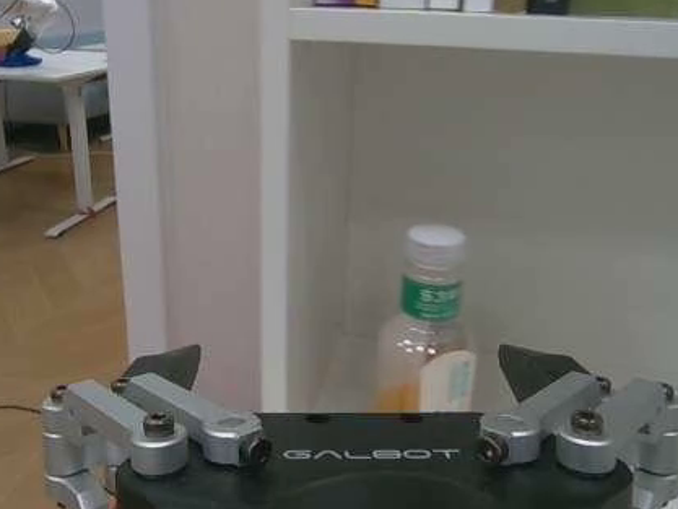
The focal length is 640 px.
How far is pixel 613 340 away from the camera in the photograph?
655mm

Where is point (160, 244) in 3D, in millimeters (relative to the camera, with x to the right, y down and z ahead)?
(-200, -11, 708)

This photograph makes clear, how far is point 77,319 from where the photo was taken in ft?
7.162

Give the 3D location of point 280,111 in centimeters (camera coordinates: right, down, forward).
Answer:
(-3.6, -8.7, 38.1)

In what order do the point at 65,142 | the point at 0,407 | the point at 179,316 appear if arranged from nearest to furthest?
the point at 179,316 < the point at 0,407 < the point at 65,142

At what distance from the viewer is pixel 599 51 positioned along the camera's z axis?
1.115 ft

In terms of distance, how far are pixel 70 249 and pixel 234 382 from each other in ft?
7.169

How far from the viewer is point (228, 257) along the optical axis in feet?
2.360

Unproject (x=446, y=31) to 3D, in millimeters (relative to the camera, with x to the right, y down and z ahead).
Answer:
(60, -125, 351)

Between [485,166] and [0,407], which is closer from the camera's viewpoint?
[485,166]

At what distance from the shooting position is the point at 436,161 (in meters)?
0.620

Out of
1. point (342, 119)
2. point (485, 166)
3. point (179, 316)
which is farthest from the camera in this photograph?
point (179, 316)

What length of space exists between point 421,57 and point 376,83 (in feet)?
0.162

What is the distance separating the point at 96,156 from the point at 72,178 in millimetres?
410

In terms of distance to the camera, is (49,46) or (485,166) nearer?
(485,166)

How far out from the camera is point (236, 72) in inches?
25.05

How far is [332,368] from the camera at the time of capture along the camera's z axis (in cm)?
64.9

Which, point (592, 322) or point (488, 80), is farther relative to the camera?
point (592, 322)

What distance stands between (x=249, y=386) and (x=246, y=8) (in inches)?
17.21

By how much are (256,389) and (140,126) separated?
341 mm

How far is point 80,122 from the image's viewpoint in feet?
9.290

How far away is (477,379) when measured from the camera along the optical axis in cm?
63.9

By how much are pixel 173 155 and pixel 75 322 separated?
1.676 m
